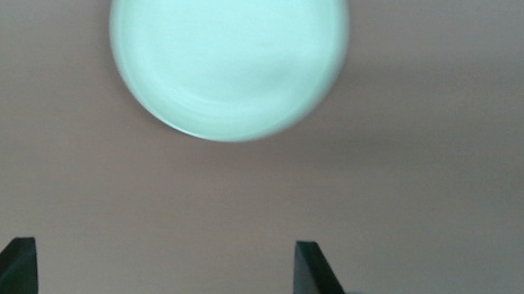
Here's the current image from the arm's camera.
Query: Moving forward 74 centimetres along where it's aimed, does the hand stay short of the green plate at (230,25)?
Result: no
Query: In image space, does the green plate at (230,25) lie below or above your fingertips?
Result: above
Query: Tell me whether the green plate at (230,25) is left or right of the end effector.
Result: right
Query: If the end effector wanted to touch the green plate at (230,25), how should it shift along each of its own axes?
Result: right 4.6 centimetres, then up 9.2 centimetres, then forward 30.2 centimetres
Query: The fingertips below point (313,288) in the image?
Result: no
